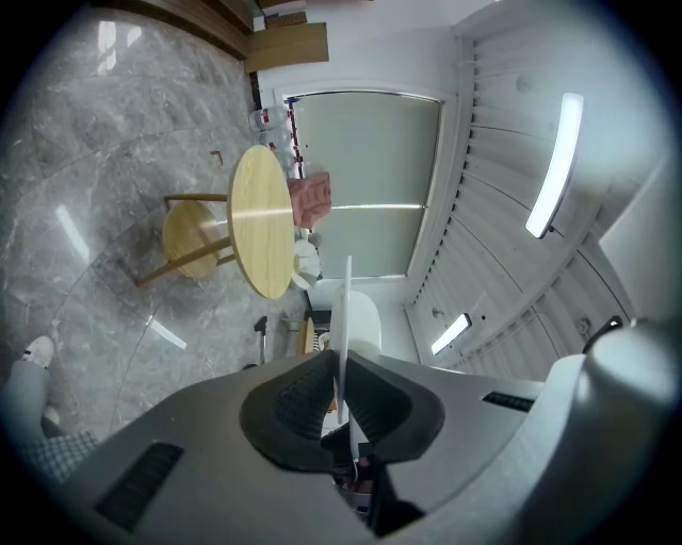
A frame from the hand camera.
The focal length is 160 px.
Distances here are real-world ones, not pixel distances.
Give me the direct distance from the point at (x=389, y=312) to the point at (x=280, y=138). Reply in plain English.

distance from the point at (x=389, y=312) to the point at (x=280, y=138) is roughly 161.7 in

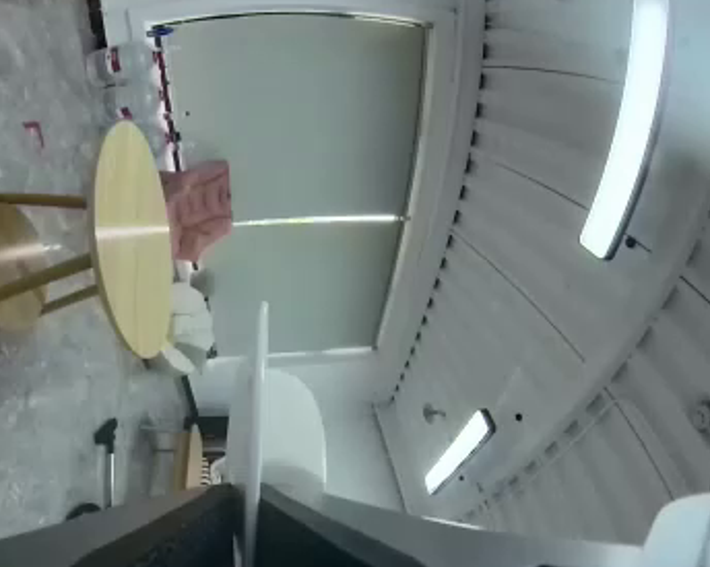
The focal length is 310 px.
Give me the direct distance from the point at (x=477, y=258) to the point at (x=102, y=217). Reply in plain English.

distance from the point at (x=477, y=258) to the point at (x=102, y=217) is roughly 111.1 in

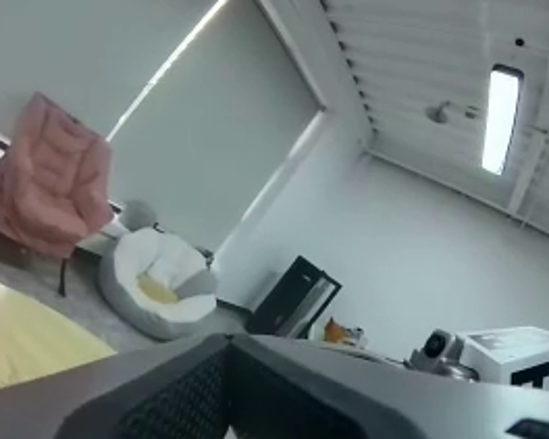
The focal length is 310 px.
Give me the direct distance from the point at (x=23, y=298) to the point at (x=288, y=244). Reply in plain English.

distance from the point at (x=23, y=298) to the point at (x=288, y=244) is roughly 131.8 in

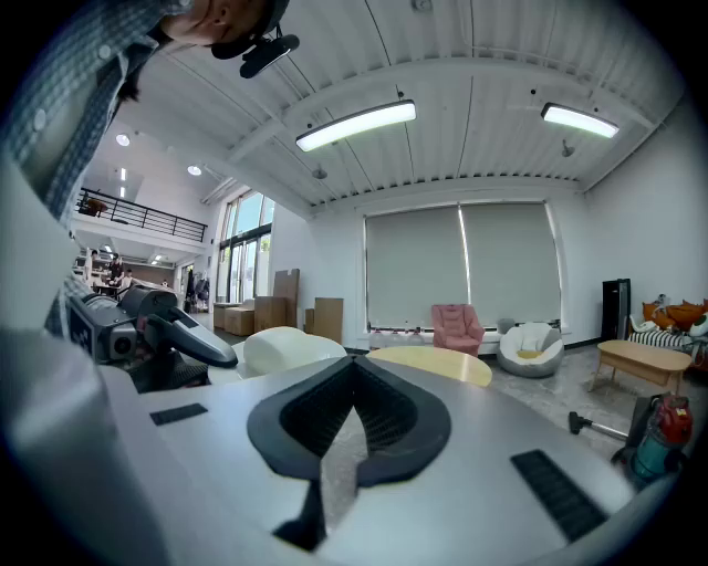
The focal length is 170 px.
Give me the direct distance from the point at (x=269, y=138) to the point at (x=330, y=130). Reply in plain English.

distance from the point at (x=269, y=138) to the point at (x=330, y=130) is roughly 35.6 in

